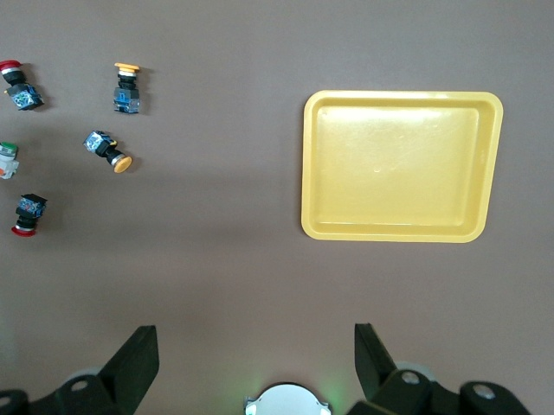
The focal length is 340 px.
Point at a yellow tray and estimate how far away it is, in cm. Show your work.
Position in the image: (399, 163)
Edge pixels: (303, 163), (493, 167)
Size in pixels = sqrt((493 - 303)**2 + (167 - 163)**2) = 190 px
True size ~ 33.5 cm
Depth = focal length * true size / size in pixels = 340 * 33.5 / 190 = 59.9 cm
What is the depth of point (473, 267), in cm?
65.0
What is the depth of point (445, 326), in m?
0.684
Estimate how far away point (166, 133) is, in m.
0.614
